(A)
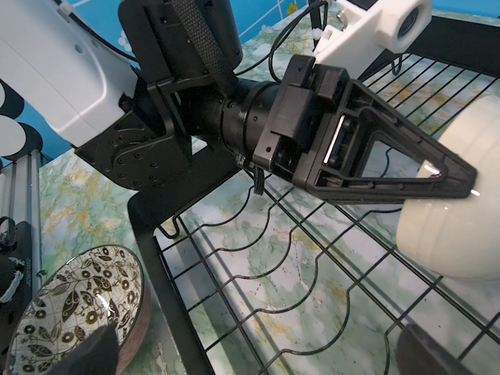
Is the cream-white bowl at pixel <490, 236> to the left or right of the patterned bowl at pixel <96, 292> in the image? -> Right.
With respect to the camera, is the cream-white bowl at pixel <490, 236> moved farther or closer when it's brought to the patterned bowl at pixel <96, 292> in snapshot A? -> Farther.
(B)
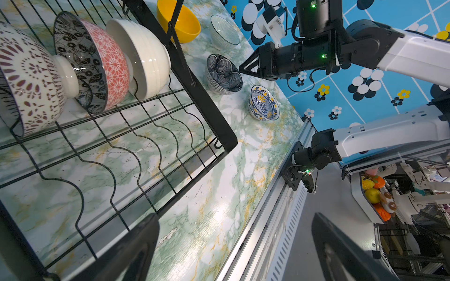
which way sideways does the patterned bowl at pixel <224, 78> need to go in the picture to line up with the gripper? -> Right.
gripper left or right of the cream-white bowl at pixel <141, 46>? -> Right.
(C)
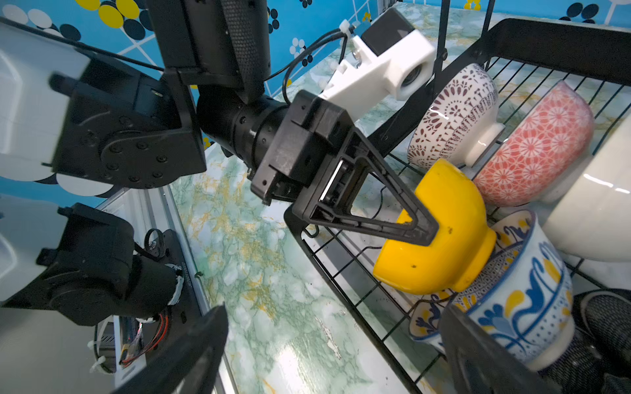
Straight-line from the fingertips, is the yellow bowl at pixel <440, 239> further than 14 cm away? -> No.
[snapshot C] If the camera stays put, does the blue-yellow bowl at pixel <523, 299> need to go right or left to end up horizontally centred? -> Left.
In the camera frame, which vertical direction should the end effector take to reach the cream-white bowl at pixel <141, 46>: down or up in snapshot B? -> Up.
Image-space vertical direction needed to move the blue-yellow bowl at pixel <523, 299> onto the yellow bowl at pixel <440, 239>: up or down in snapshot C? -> Up.
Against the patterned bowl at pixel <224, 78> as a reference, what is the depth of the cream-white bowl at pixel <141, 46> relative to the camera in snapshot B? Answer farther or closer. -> Closer.
